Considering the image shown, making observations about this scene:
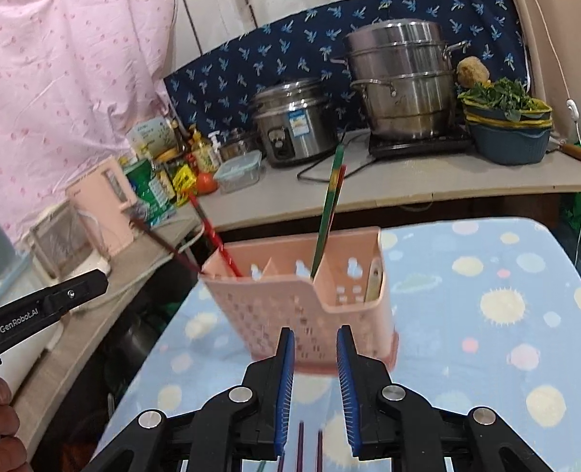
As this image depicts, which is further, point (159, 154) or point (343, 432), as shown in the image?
point (159, 154)

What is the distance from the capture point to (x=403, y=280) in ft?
1.30

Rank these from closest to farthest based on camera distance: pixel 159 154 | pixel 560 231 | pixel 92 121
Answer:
pixel 560 231
pixel 92 121
pixel 159 154

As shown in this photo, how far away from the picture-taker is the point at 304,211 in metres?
0.63

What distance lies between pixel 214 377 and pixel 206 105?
3.789 ft

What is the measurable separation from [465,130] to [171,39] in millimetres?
1291

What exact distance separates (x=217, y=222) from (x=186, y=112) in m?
0.79

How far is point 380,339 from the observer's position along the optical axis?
26.6cm

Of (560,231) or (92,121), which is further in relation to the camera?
(92,121)

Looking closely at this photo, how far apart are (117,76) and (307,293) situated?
1.16 meters

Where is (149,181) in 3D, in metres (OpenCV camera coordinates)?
(-0.439, -0.174, 0.844)

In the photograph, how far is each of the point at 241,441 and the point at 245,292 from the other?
21.9 centimetres

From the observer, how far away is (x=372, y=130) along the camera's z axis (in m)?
0.78

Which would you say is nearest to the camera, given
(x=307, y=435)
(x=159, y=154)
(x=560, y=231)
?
(x=307, y=435)

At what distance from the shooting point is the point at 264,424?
0.216ft

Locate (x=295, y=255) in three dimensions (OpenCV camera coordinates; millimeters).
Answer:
(6, 20, 314)

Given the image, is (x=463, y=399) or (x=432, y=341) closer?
(x=463, y=399)

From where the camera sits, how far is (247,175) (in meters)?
0.87

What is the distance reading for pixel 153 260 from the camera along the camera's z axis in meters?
0.60

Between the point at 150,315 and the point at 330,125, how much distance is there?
2.515ft

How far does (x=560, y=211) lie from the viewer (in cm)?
55.9

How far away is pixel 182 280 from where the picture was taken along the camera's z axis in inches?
32.25

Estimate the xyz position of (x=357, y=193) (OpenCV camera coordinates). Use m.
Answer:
(0.141, -0.092, 0.624)
